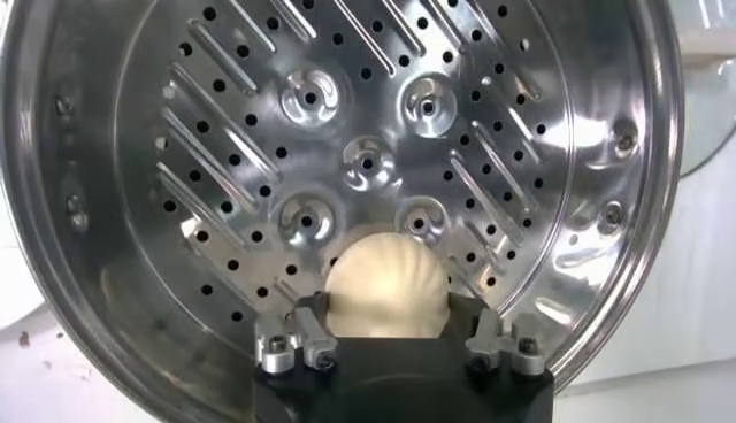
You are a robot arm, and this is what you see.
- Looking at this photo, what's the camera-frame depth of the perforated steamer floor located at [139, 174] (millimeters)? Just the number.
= 205
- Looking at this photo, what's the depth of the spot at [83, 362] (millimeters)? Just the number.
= 359
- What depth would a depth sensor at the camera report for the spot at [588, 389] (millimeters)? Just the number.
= 467
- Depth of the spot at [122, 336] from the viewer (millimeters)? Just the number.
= 175
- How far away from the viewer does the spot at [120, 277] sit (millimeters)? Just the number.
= 190
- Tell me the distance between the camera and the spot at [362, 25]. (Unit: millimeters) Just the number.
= 218
